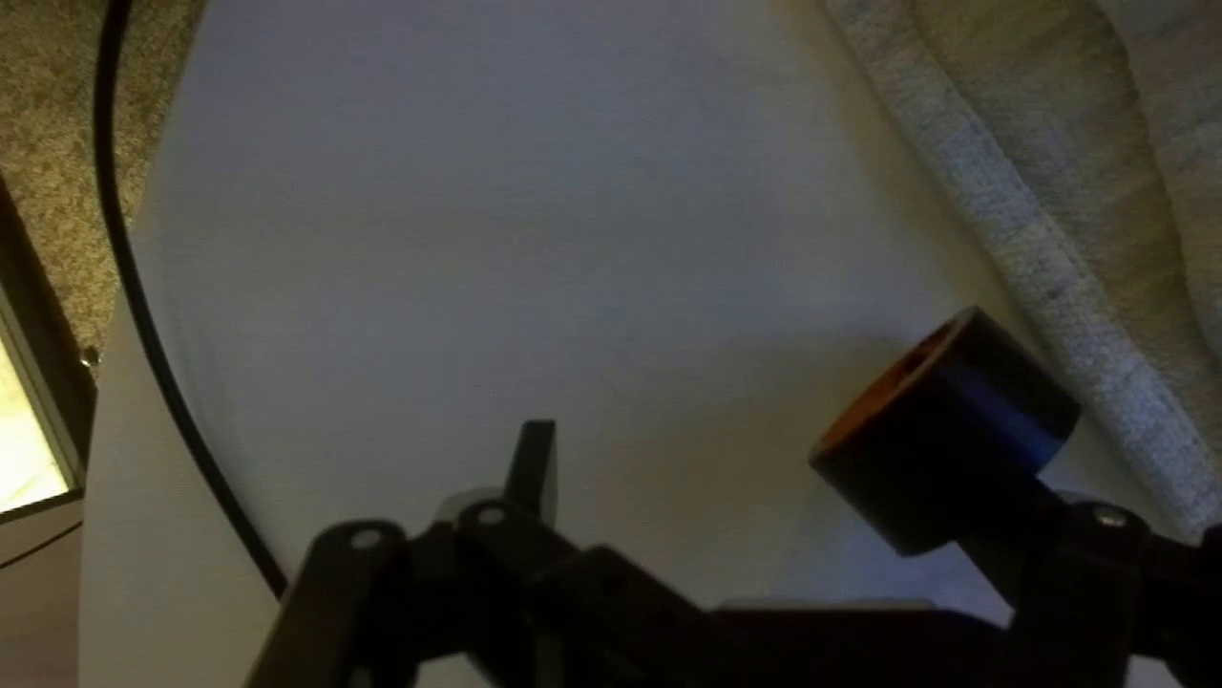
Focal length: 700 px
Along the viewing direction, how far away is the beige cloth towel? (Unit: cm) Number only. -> 14.8
